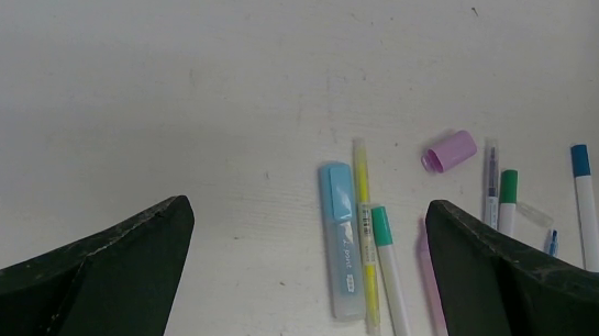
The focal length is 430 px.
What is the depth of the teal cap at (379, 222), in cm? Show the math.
Physical size ≈ 2.9 cm
Endpoints: (377, 208), (384, 244)
Size in pixels = √((384 - 377)² + (244 - 208)²) = 37 px
Distance from the camera = focal length · physical size / size in pixels = 430 · 2.9 / 37 = 33.7 cm
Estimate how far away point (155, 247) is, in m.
0.120
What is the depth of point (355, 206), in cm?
33.9
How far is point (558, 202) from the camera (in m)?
0.390
